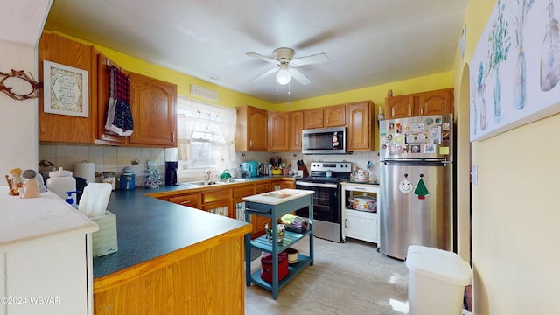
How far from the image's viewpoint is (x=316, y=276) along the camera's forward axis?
2.25 m

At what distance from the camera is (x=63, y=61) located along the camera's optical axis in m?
1.60

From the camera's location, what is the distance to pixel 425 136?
2400 mm

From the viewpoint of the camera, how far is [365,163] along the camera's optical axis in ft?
11.7

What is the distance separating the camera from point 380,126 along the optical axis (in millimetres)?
2760

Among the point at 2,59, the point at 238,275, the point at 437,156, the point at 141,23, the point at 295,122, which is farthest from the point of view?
the point at 295,122

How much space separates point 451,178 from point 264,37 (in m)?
2.41

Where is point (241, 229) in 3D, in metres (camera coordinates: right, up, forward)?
(-0.19, -0.36, 1.08)

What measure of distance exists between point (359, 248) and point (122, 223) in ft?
9.08

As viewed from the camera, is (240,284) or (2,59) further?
(2,59)

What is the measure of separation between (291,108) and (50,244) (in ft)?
14.0

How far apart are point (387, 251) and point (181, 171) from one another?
2.92m

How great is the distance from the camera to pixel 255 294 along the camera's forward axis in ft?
6.50

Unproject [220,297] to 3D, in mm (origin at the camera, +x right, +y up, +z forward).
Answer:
(-274, -647, 1002)

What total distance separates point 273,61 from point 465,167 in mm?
2131

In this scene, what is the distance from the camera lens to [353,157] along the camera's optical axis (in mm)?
3662

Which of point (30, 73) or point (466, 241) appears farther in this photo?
point (466, 241)

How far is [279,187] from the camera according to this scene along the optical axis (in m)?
3.77

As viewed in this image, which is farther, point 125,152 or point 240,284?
point 125,152

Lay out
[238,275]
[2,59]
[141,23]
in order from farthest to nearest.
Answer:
[141,23] → [2,59] → [238,275]

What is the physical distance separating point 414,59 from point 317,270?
8.76ft

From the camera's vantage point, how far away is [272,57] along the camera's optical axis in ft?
8.07

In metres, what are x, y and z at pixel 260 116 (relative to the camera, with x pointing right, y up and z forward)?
(-0.36, 0.75, 3.98)
